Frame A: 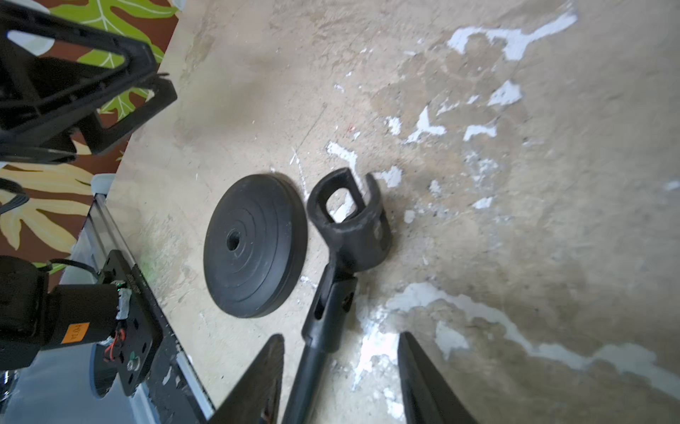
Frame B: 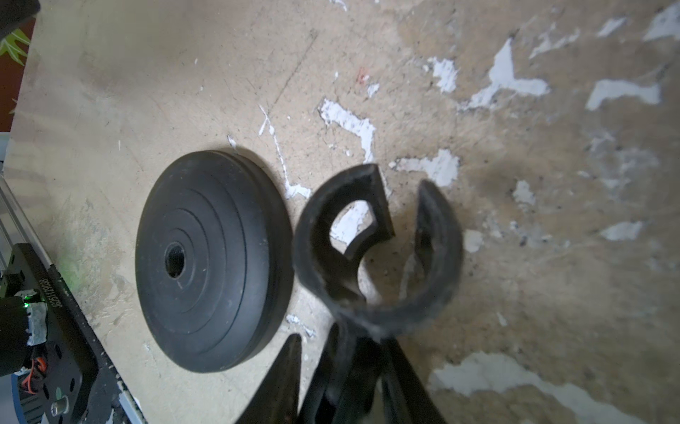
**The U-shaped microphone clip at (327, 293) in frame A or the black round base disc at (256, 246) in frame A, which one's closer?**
U-shaped microphone clip

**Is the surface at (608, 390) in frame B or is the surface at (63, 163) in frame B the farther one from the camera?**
surface at (63, 163) in frame B

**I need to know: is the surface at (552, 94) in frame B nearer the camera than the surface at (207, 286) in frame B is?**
Yes

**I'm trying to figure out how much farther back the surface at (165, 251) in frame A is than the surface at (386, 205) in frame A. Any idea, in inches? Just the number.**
5.5

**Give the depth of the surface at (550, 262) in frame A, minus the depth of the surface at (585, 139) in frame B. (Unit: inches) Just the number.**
1.3

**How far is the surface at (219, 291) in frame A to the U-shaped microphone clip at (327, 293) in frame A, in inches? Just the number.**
4.5

